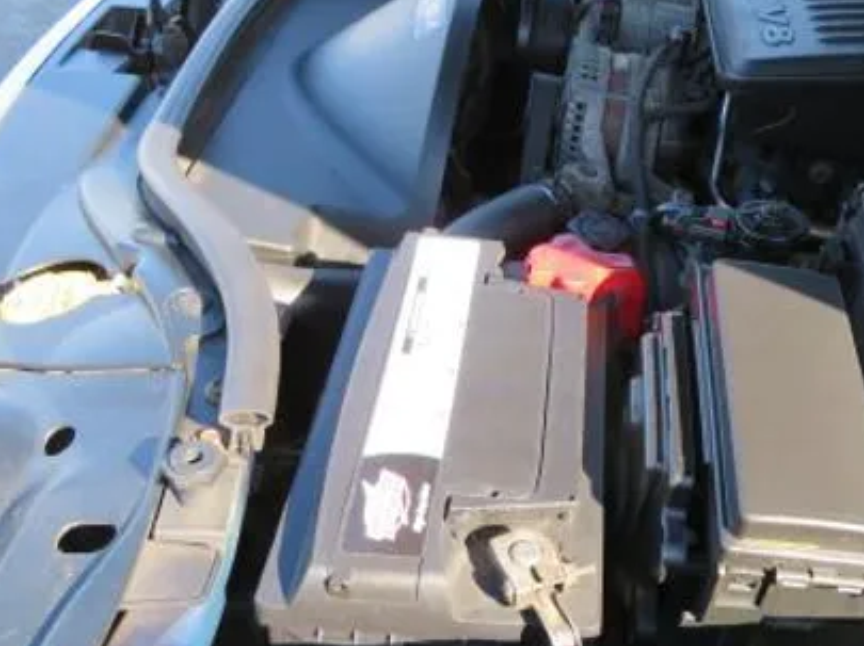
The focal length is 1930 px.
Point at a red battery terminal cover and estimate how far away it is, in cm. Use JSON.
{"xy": [592, 278], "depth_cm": 140.8}
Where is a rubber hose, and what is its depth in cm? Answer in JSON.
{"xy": [515, 218], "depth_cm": 155.7}
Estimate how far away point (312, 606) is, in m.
1.13
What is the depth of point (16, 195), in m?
1.45
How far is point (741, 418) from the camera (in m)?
1.21
